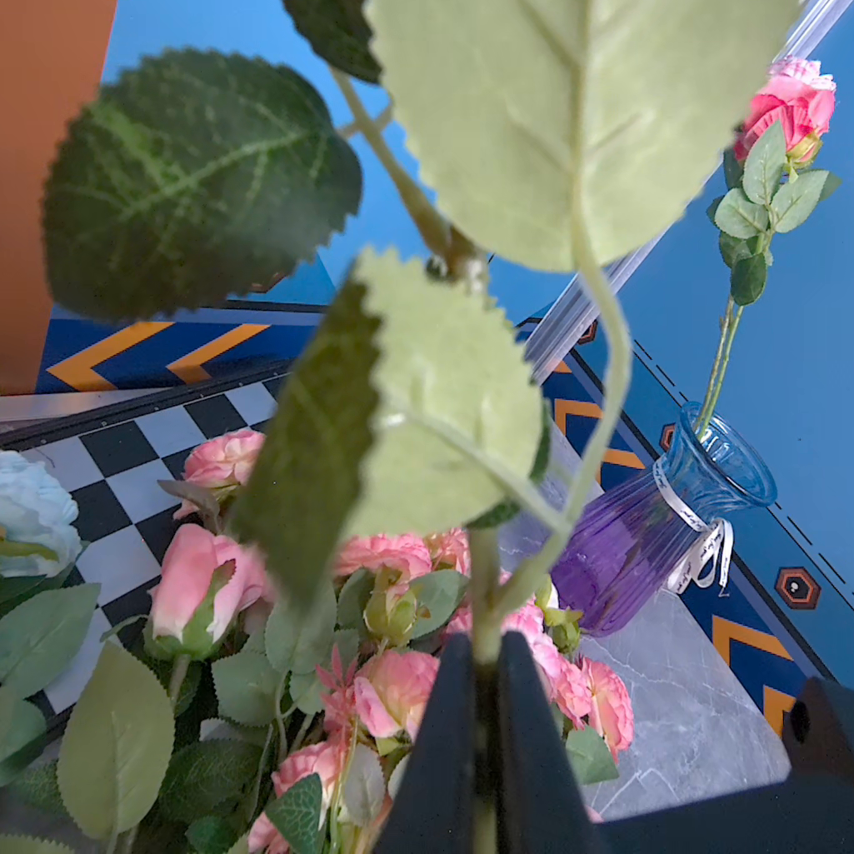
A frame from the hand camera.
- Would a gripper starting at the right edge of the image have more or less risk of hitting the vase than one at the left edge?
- more
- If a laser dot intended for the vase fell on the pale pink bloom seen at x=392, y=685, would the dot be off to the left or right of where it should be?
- left
